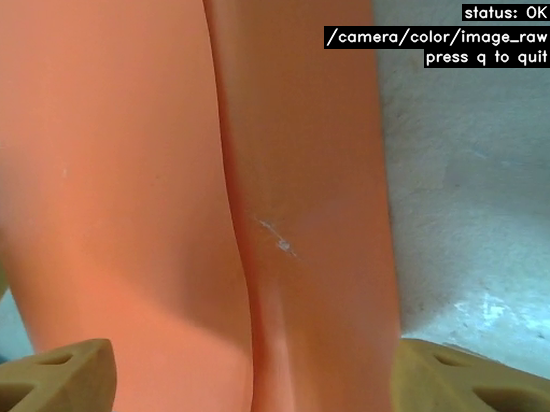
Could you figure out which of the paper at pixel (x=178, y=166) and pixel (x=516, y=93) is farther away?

pixel (x=516, y=93)

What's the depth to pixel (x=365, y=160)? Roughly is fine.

about 123 mm

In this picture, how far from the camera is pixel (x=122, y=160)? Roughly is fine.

about 103 mm

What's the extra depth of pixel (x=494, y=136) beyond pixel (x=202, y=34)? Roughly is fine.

about 43 mm

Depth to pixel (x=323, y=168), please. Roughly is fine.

about 101 mm

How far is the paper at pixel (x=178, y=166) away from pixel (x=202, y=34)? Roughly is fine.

about 28 mm

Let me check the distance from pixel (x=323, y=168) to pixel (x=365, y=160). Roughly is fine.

about 26 mm

